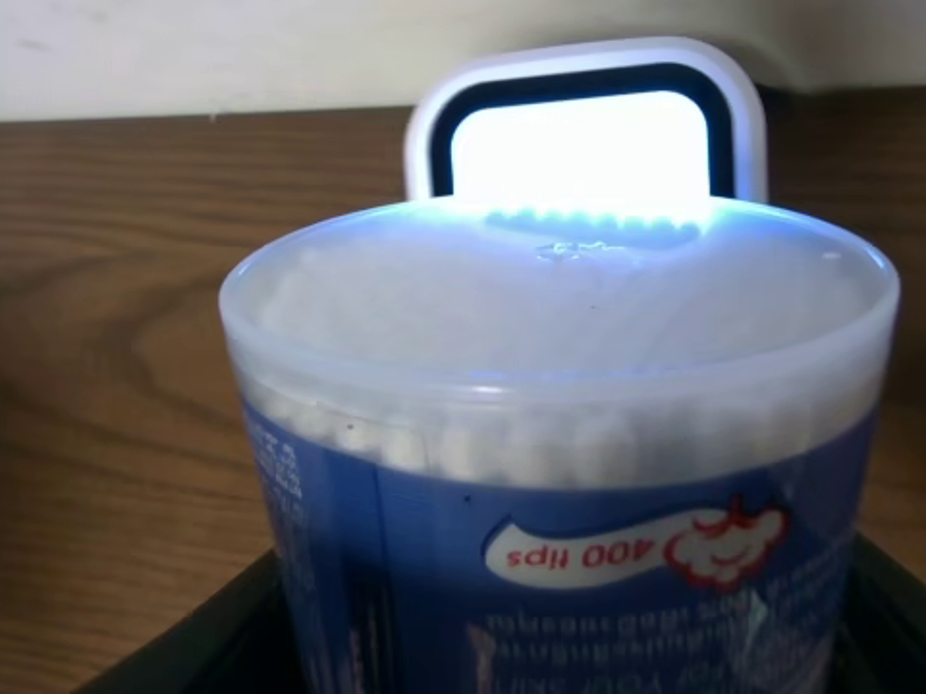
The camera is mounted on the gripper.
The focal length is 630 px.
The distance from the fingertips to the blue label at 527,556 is 2 in.
